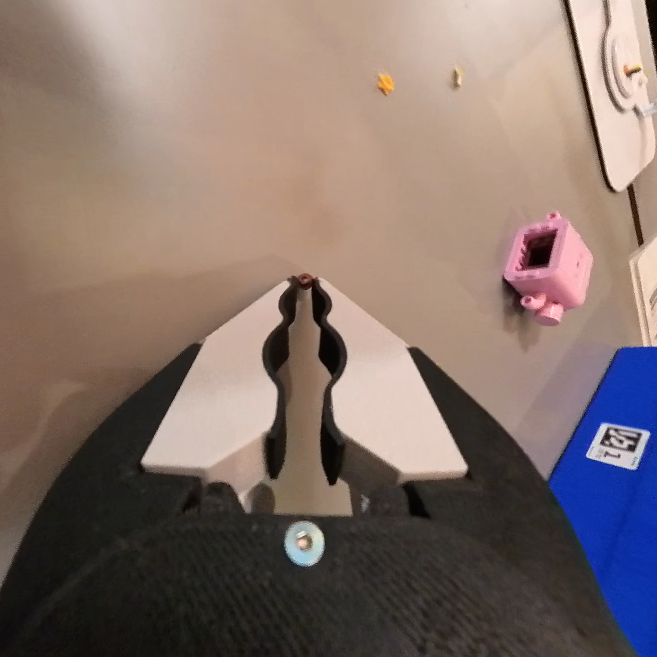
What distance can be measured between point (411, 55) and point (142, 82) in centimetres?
16.0

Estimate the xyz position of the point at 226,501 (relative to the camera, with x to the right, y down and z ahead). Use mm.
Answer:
(-18, 30, 58)

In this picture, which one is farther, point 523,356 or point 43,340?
point 523,356

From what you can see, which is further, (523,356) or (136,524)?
(523,356)

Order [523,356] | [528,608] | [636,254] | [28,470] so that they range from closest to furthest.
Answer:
[528,608]
[28,470]
[523,356]
[636,254]

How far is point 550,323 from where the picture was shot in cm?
25.6

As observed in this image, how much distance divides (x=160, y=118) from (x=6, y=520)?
14.6 centimetres

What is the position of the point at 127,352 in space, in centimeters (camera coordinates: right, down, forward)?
(-7.4, 0.9, 11.8)

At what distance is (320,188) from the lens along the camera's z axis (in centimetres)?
16.4

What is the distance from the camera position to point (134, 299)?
0.119 meters

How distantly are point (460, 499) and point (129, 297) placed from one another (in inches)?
4.66

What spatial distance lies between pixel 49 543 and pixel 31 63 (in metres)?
0.139

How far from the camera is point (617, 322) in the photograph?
1.237 feet

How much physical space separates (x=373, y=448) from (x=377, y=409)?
0.034ft

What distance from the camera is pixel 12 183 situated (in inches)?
3.84

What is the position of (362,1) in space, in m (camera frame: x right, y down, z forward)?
(0.018, -0.178, 0.175)

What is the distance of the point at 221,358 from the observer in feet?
0.290

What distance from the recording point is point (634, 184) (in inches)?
15.97

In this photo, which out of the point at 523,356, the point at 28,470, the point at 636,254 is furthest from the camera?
the point at 636,254

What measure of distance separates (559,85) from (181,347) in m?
0.383

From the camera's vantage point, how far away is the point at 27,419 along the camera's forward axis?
10.3cm

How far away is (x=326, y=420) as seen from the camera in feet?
0.244

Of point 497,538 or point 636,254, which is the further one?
point 636,254
